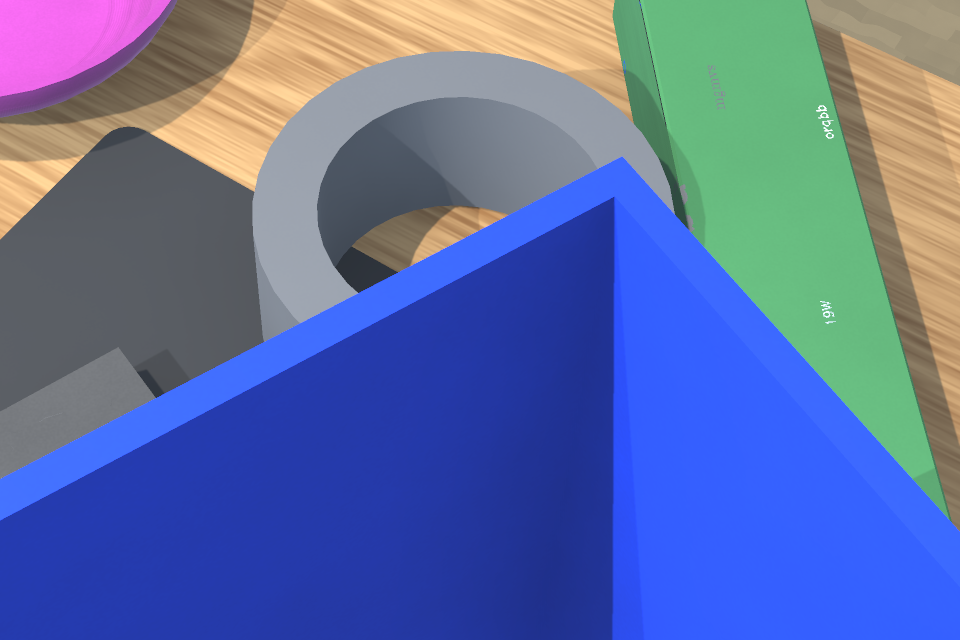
Depth estimate for the point at (815, 103), please.
(1) 0.36m (2) 0.52m (3) 0.25m (4) 0.18m
=> (2) 0.52m
Depth estimate for the point at (801, 626), please.
(1) 0.17m (2) 0.71m (3) 0.28m (4) 0.45m
=> (3) 0.28m
Depth estimate for the point at (617, 180), please.
(1) 0.27m (2) 0.18m
=> (1) 0.27m
Depth estimate for the point at (589, 544), please.
(1) 1.51m (2) 0.16m (3) 0.72m (4) 0.34m
=> (4) 0.34m
Depth estimate for the point at (527, 286), please.
(1) 0.27m (2) 0.17m
=> (1) 0.27m
Depth estimate for the point at (231, 181), please.
(1) 1.27m (2) 0.83m (3) 1.94m (4) 0.54m
=> (4) 0.54m
